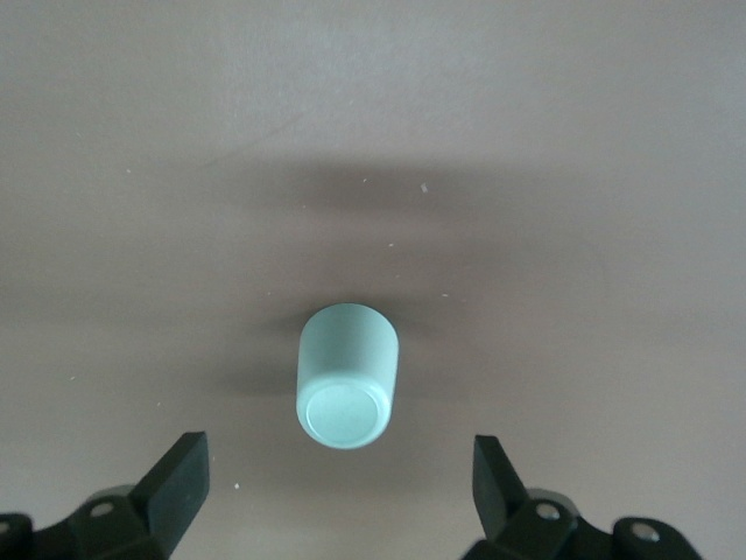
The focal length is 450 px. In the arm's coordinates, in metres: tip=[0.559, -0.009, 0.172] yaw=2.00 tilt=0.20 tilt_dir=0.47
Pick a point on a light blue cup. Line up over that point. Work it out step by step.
Light blue cup: at (347, 356)
Going straight down, the gripper lands at: (356, 289)
Error right in the picture ~ -0.005 m
Error up in the picture ~ -0.024 m
Picture right, in the arm's axes = (cos(yaw), sin(yaw)) = (cos(2.00), sin(2.00)) = (-0.416, 0.909)
Picture up, in the arm's axes = (-sin(yaw), cos(yaw)) = (-0.909, -0.416)
Move = error right * picture right + error up * picture up = -0.005 * (-0.416, 0.909) + (-0.024) * (-0.909, -0.416) = (0.024, 0.005) m
New position = tip + move = (0.559, -0.009) + (0.024, 0.005) = (0.583, -0.004) m
Length of the move = sqrt(0.024**2 + 0.005**2) = 0.025 m
Lined up before the move (within 0.02 m)? 0.025 >= 0.02, so no
